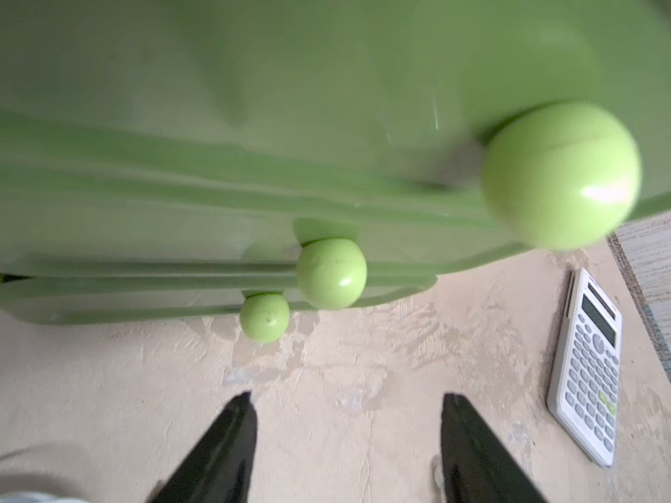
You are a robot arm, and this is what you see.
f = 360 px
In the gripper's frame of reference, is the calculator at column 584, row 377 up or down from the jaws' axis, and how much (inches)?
The up/down move of the end effector in its own frame that lines it up with the calculator at column 584, row 377 is 7.6 in down.
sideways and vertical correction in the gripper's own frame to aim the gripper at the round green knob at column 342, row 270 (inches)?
The gripper should go 0.1 in left and 0.8 in up.
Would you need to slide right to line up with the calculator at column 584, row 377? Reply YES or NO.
YES
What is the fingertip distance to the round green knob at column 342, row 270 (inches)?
approx 1.5 in
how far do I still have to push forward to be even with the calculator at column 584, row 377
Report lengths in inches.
Around 6.7 in forward.
